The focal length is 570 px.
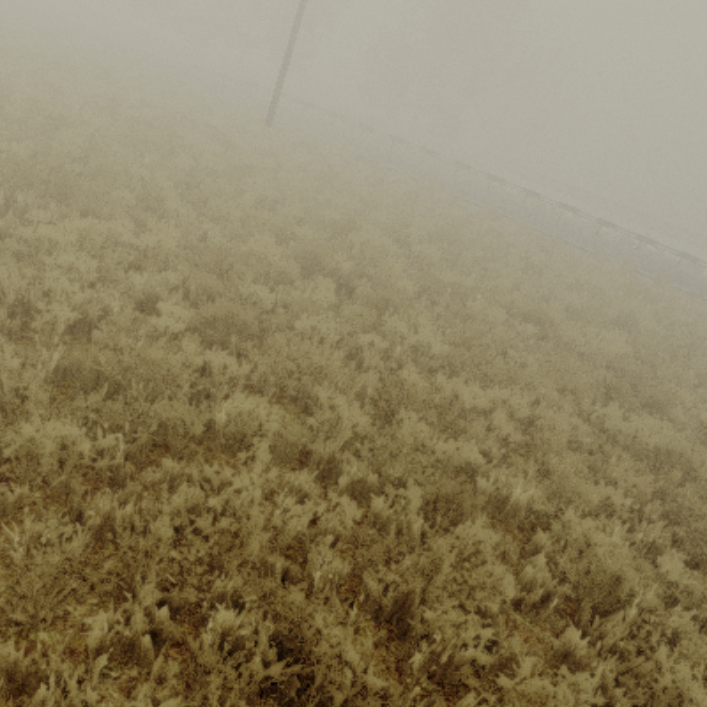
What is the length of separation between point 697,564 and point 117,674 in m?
5.82

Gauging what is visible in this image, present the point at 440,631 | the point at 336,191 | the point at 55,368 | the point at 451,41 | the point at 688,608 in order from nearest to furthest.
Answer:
the point at 440,631
the point at 55,368
the point at 688,608
the point at 336,191
the point at 451,41

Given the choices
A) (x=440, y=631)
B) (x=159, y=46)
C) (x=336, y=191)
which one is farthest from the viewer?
(x=159, y=46)

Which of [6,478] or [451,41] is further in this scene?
[451,41]

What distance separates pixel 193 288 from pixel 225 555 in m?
3.98

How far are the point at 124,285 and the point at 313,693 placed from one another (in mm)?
4979

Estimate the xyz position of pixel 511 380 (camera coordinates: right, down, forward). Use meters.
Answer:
(2.00, 0.33, 7.55)

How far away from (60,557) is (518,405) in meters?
6.07

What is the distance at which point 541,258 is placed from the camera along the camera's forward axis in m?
17.3

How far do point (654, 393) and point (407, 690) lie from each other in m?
7.39

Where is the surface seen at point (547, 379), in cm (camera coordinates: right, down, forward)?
(284, 36, 878)

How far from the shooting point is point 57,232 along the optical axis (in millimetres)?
6854

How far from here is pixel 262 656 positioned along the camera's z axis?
336 cm

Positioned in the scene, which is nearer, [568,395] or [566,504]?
[566,504]

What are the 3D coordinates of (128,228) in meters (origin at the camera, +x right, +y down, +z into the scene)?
(-3.35, -1.85, 7.99)

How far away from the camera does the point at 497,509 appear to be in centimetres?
589

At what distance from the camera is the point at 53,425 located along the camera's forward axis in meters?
3.64

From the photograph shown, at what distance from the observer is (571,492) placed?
6.07m

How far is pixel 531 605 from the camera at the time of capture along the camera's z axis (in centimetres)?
481

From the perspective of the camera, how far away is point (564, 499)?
5986mm

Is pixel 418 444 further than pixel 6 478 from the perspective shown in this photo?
Yes
